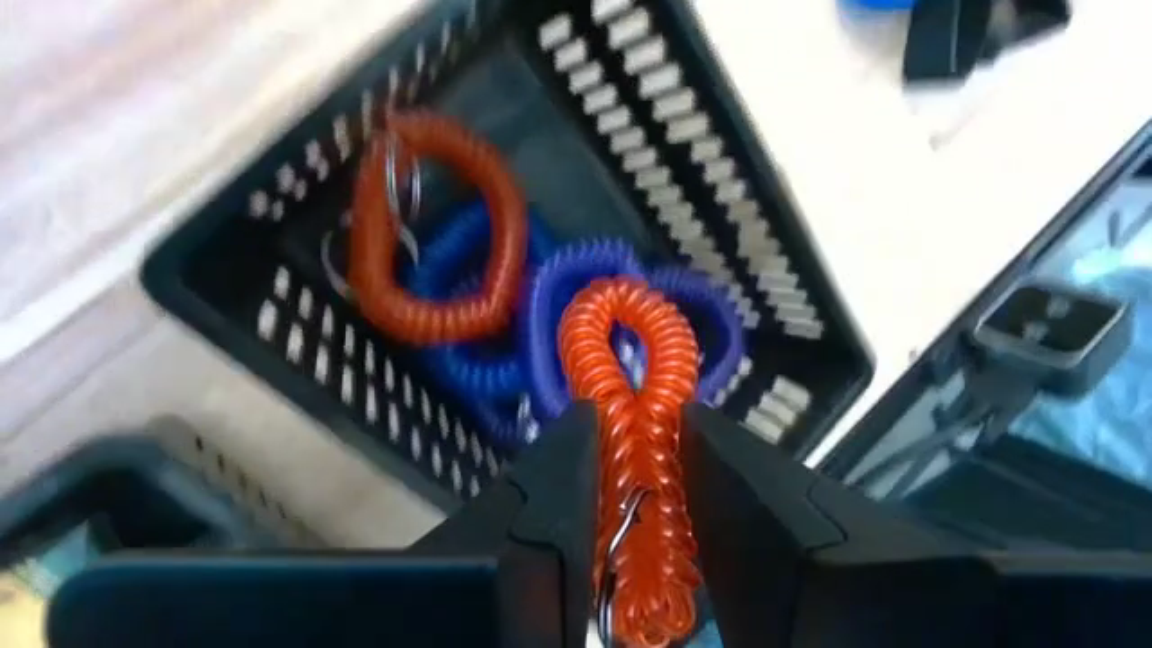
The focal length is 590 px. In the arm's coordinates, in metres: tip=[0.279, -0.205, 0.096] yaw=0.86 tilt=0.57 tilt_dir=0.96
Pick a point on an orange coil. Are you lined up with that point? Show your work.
Orange coil: pixel (425, 323)
Spot straight below the gripper: (506, 351)
Gap right in the picture ≈ -0.021 m
Gap up in the picture ≈ 0.010 m
Picture right, in the arm's axes = (cos(yaw), sin(yaw)) = (cos(0.86), sin(0.86)) = (0.652, 0.758)
Picture up, in the arm's axes = (-sin(yaw), cos(yaw)) = (-0.758, 0.652)
Move = gap right × picture right + gap up × picture up = -0.021 × (0.652, 0.758) + 0.010 × (-0.758, 0.652) = (-0.021, -0.009) m
Goal = tip + move = (0.279, -0.205) + (-0.021, -0.009) = (0.258, -0.214) m
Length of the move = √((-0.021)² + (-0.009)²) = 0.023 m
Lined up (within 0.02 m)? 0.023 ≥ 0.02, so no
